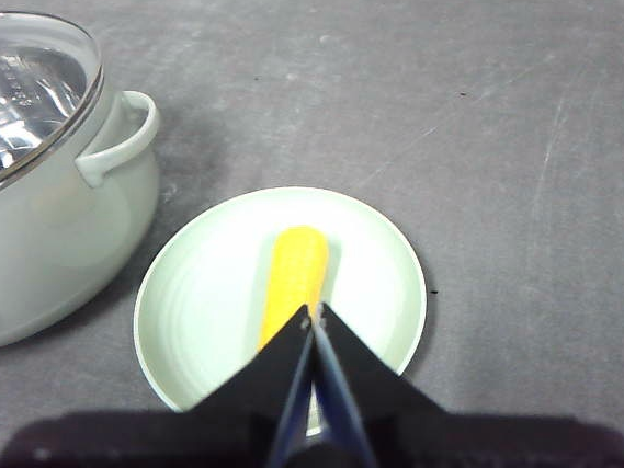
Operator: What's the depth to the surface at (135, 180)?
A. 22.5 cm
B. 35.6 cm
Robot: B
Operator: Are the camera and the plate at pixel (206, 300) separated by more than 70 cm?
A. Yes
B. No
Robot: B
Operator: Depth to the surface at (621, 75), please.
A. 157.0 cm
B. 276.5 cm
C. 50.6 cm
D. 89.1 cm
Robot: C
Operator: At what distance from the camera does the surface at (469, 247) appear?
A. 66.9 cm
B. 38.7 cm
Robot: B
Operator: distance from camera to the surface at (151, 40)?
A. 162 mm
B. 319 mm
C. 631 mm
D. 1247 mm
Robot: C
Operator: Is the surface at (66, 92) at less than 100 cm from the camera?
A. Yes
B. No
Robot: A
